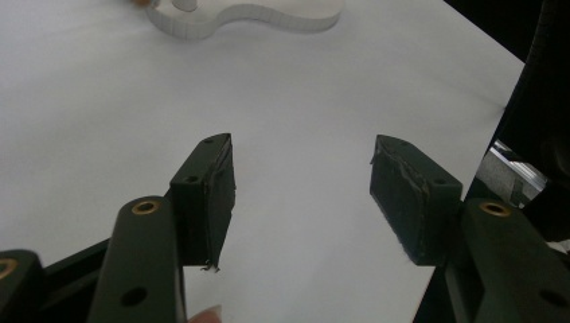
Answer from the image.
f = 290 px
distance from camera to the point at column 248, row 81: 24cm
farther target (the point at column 47, row 144, the point at column 355, row 170): the point at column 355, row 170
camera range to the point at column 362, row 156: 25cm
camera range to the point at column 360, row 295: 18cm
the point at column 16, row 42 range from camera: 19cm
estimated depth of the point at column 85, row 241: 15cm
